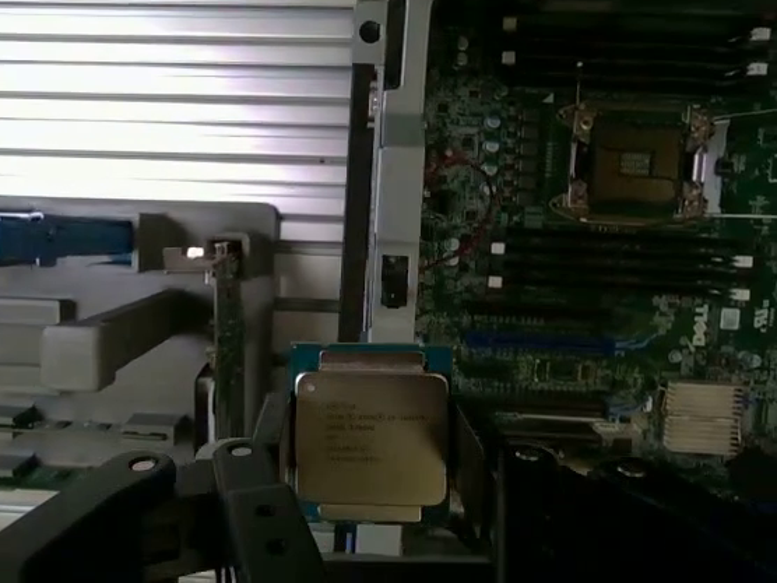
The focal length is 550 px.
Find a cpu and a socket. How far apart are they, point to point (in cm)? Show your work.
Cpu: at (371, 436), depth ≈ 14.0 cm
Socket: at (632, 164), depth ≈ 34.5 cm
Offset in the image plane ≈ 20.9 cm
Depth offset = 34.5 − 14.0 = 20.5 cm
Distance = √(offset in the image plane² + depth offset²) = √(20.9² + 20.5²) = 29.3 cm
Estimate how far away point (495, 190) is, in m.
0.35
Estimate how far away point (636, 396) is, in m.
0.35
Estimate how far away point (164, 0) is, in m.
0.37
